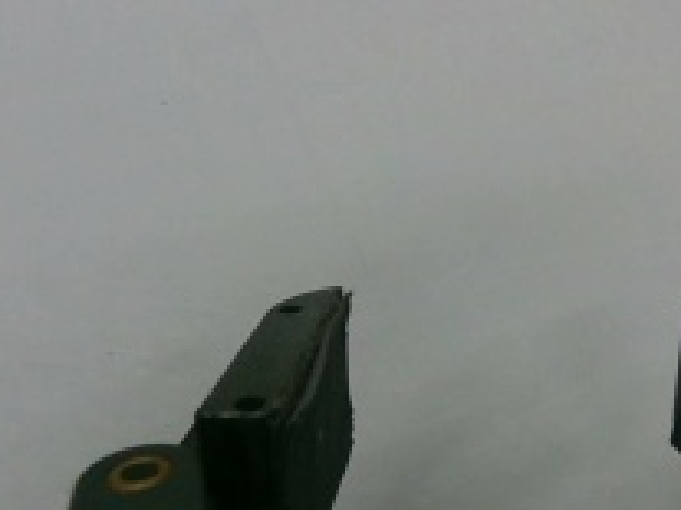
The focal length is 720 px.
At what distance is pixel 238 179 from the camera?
0.170 meters

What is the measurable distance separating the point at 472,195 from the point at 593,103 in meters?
0.047

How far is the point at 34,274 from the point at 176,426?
0.155ft

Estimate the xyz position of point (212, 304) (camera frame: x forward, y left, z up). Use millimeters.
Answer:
(150, 25, -10)

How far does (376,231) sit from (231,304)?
3.4 cm

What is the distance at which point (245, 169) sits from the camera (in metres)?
0.171

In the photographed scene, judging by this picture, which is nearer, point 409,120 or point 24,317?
point 24,317

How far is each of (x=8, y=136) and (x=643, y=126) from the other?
0.153 metres

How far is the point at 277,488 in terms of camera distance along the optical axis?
7.0cm

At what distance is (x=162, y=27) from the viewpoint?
203 mm

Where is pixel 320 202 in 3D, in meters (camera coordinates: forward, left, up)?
(0.165, 0.004, 0.012)

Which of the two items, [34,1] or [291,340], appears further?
[34,1]

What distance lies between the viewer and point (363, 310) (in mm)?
147

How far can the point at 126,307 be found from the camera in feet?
0.494

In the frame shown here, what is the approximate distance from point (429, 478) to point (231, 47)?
127 millimetres

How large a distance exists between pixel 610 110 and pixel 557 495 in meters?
0.104

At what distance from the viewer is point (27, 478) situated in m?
0.131

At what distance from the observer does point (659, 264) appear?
5.88 inches

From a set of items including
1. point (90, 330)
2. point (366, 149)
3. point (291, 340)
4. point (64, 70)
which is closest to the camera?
point (291, 340)

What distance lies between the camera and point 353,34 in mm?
199

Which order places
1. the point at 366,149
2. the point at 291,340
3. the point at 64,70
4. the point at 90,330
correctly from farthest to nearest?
the point at 64,70
the point at 366,149
the point at 90,330
the point at 291,340

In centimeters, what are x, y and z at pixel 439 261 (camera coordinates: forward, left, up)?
(15.3, -2.2, -0.1)
